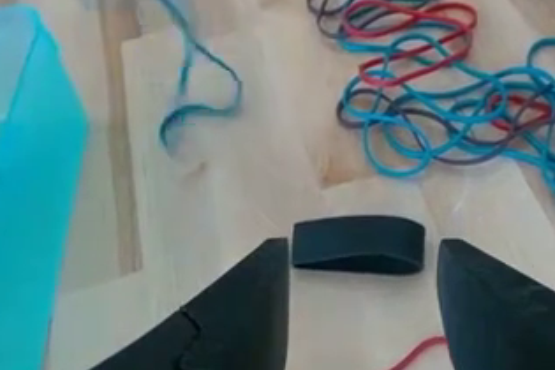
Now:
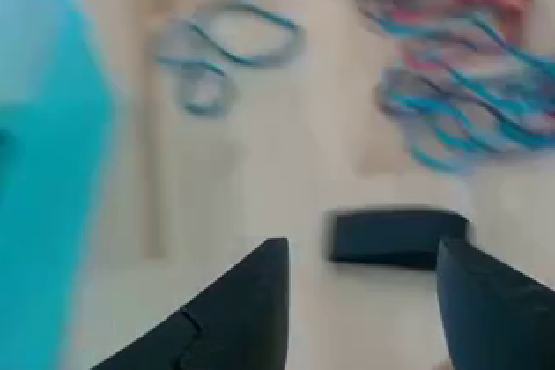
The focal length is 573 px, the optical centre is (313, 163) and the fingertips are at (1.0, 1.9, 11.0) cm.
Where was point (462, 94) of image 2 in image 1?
[415, 106]
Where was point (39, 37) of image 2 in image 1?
[9, 62]
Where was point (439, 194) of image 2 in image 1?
[394, 202]
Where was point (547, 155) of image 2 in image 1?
[492, 163]
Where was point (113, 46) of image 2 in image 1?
[80, 67]
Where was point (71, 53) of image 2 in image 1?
[40, 76]
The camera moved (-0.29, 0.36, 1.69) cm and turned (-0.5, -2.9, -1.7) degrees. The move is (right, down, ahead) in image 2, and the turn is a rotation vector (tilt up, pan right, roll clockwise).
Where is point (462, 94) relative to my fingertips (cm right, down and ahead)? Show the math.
In image 1: (415, 106)
Lens distortion: small
With the camera's turn undone = (415, 106) rotated by (0.5, 2.9, 1.7) degrees = (447, 104)
Shift in x = 447 − 462 = -15 px
Pixels from centre = 447 − 313 = 134 px
Depth = (focal length × move right − pixels from centre × move ahead) / shift = (573 × (-0.29) − 134 × 1.69) / (-15) = (-166.17 − 226.46) / (-15) = -392.63 / (-15) = 26.2 cm
Right of the camera = (x − centre x) × depth / focal length = (462 − 313) × 26.2 / 573 = 6.8 cm
Down from the camera = (y − centre y) × depth / focal length = (94 − 163) × 26.2 / 573 = -3.2 cm
Offset = (right, down, depth) − fingertips = (6.8, -3.2, 26.2) − (1.0, 1.9, 11.0) = (5.8, -5.1, 15.2) cm
If I closed now, would that point be between the fingertips? no
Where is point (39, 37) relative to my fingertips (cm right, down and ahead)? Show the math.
In image 1: (9, 62)
Lens distortion: small
With the camera's turn undone = (9, 62) rotated by (0.5, 2.9, 1.7) degrees = (48, 51)
Shift in y = 51 − 37 = 14 px
Pixels from centre = 51 − 163 = -112 px
Depth = (focal length × move down − pixels from centre × move ahead) / shift = (573 × 0.36 − (-112) × 1.69) / 14 = (206.28 − (-189.28)) / 14 = 395.56 / 14 = 28.3 cm
Right of the camera ≈ -13.6 cm
Down from the camera ≈ -6.3 cm
Offset = (right, down, depth) − fingertips = (-13.6, -6.3, 28.3) − (1.0, 1.9, 11.0) = (-14.6, -8.2, 17.3) cm
If I closed now, would that point be between the fingertips? no
